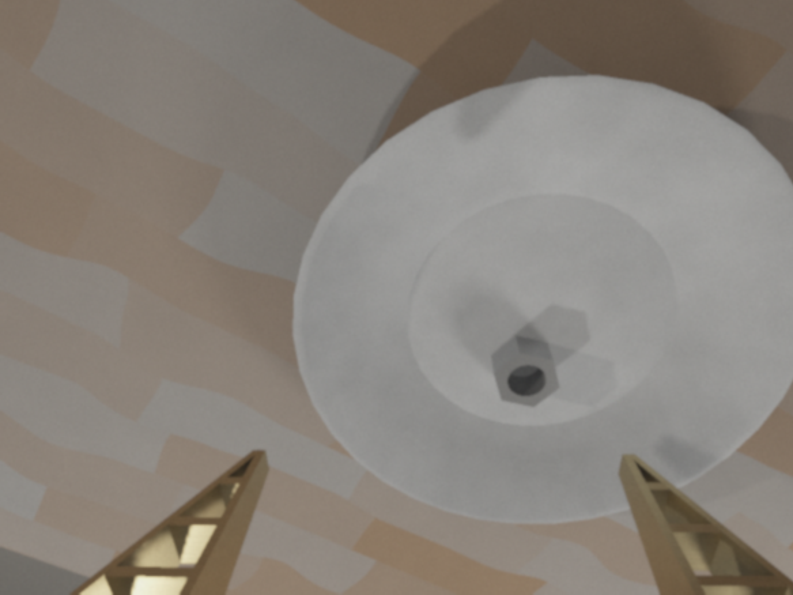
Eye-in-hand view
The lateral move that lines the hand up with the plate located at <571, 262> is 5 cm right.
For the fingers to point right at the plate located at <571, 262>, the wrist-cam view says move up.
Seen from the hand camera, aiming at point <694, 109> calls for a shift up.
